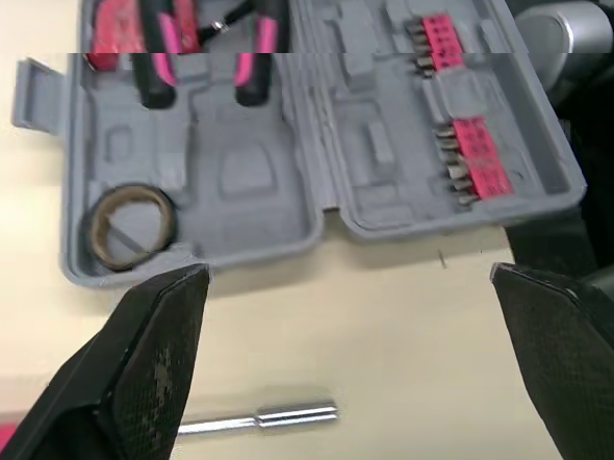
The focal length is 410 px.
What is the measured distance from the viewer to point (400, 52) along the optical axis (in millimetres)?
240

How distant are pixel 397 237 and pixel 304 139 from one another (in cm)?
6.8

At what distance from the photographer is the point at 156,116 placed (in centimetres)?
22.8

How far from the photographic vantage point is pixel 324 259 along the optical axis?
206 mm

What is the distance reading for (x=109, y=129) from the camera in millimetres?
226

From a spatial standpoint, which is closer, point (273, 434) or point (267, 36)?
point (267, 36)

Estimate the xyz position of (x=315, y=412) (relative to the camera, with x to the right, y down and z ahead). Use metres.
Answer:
(0.004, 0.079, 0.176)

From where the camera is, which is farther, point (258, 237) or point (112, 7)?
point (112, 7)

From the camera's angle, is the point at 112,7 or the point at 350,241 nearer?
the point at 350,241

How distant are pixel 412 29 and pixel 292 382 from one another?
0.673 ft

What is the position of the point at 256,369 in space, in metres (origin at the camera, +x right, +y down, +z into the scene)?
(-0.023, 0.064, 0.188)

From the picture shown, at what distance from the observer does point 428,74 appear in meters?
0.23

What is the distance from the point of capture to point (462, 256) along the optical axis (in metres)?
0.20

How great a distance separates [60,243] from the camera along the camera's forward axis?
19.2cm

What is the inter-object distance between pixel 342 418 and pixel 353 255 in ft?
0.25

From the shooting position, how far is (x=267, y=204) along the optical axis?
0.687 feet

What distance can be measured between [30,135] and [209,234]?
129 millimetres

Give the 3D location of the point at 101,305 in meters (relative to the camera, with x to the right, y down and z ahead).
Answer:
(-0.100, 0.037, 0.201)

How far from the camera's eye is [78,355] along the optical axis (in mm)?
62

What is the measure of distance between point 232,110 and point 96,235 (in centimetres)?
9.7

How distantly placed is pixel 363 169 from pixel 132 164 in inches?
4.73

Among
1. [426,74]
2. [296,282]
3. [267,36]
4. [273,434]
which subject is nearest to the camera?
[267,36]

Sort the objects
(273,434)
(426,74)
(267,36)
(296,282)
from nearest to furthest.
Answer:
(267,36), (273,434), (296,282), (426,74)
